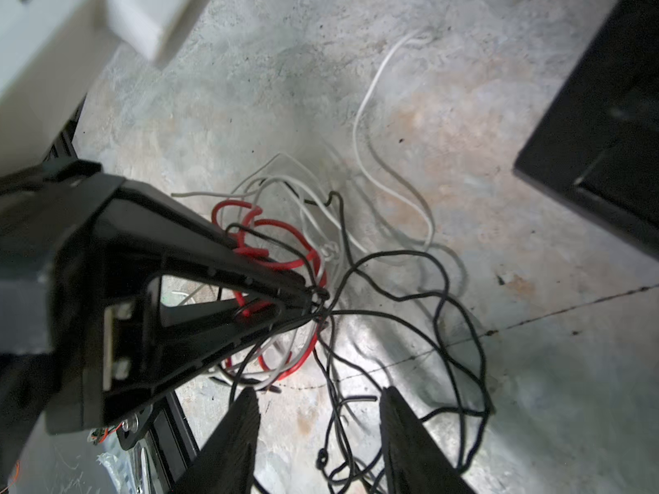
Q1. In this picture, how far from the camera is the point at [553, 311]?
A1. 10.2 cm from the camera.

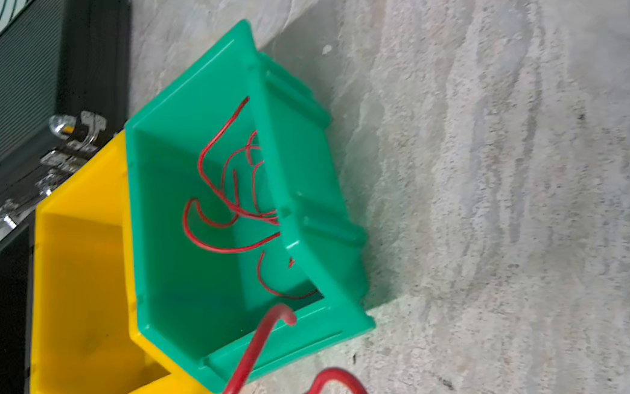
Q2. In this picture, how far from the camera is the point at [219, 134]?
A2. 31.3 cm from the camera.

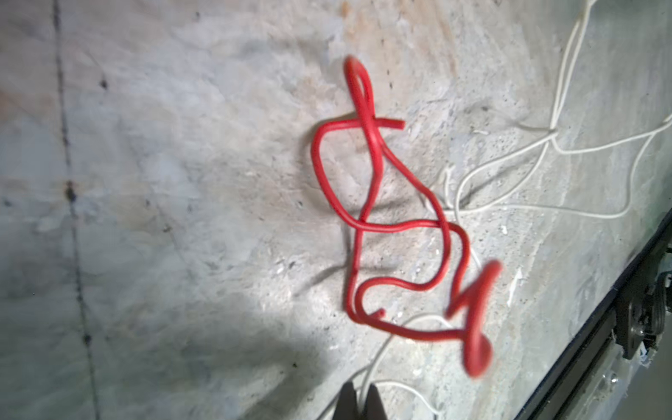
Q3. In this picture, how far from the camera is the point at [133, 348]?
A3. 7.6 cm from the camera.

